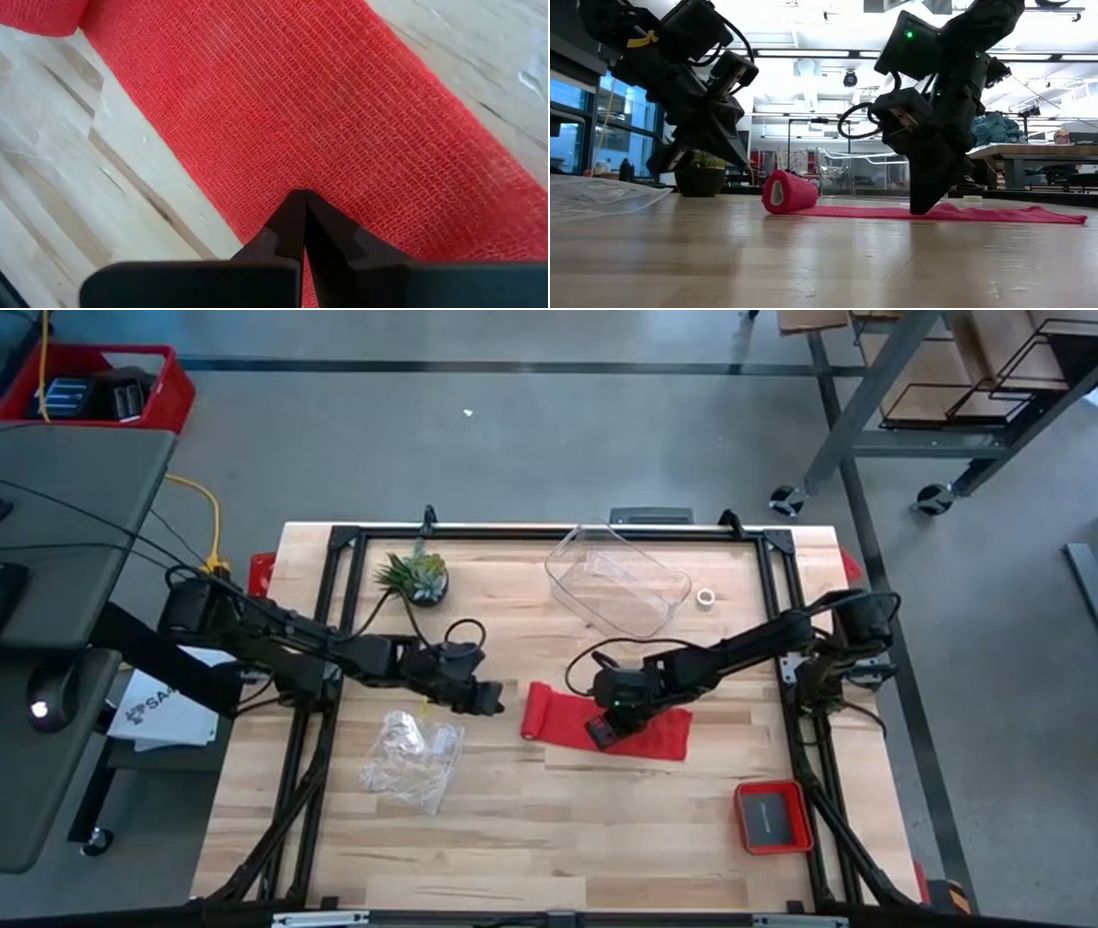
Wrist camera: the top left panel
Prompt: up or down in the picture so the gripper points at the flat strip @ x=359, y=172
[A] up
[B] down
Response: A

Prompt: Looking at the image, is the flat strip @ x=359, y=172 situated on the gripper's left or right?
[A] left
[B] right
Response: B

